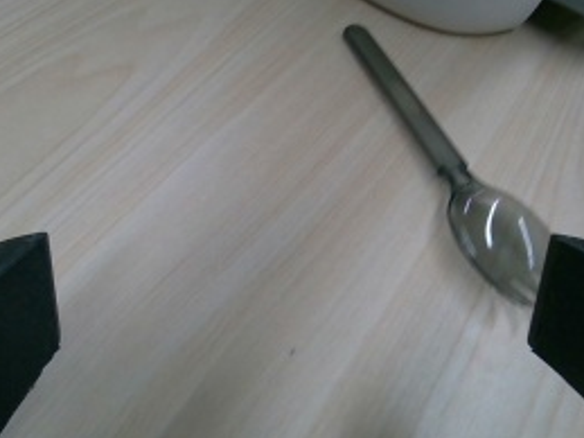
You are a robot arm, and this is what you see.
- how far point (84, 80) from the spoon near (452, 165)
Answer in cm.
- Around 14.0 centimeters.
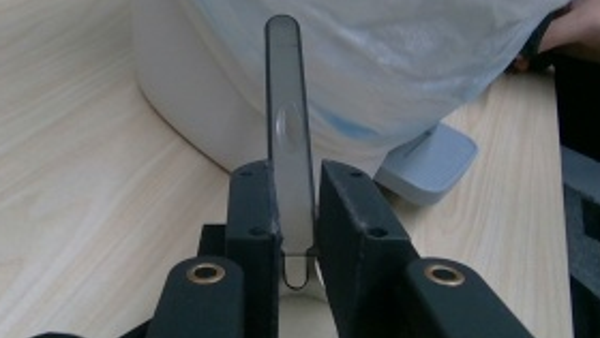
- how far point (348, 259) from point (519, 195)
Answer in cm.
- Around 26.2 centimeters.
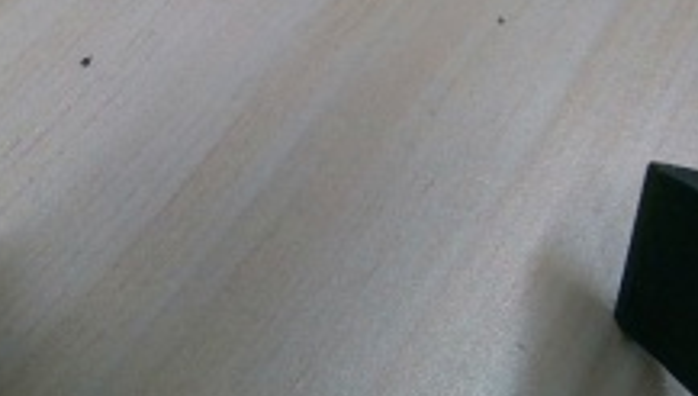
- how far point (480, 304) from point (696, 123)
Answer in cm.
- Around 4.9 centimeters.
